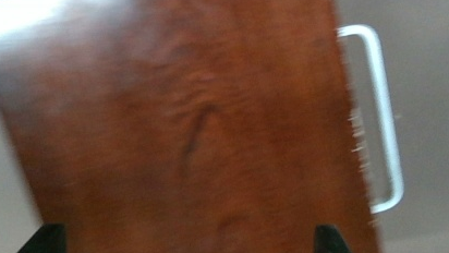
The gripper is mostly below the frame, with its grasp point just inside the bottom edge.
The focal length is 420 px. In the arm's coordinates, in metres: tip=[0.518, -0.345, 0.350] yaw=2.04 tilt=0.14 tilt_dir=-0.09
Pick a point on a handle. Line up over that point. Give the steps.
Handle: pixel (366, 33)
Where the gripper would land: (216, 131)
Gap right in the image: about 0.160 m
Gap up in the image: about 0.050 m
Image right, in the arm's axes = (cos(yaw), sin(yaw)) = (cos(2.04), sin(2.04)) = (-0.452, 0.892)
Image up, in the arm's axes = (-sin(yaw), cos(yaw)) = (-0.892, -0.452)
Move = gap right * image right + gap up * image up = 0.160 * (-0.452, 0.892) + 0.050 * (-0.892, -0.452) = (-0.117, 0.120) m
New position = tip + move = (0.518, -0.345) + (-0.117, 0.120) = (0.401, -0.225) m
Length of the move = sqrt((-0.117)^2 + 0.120^2) = 0.168 m
Lined up before the move (within 0.02 m)? 0.168 >= 0.02, so no
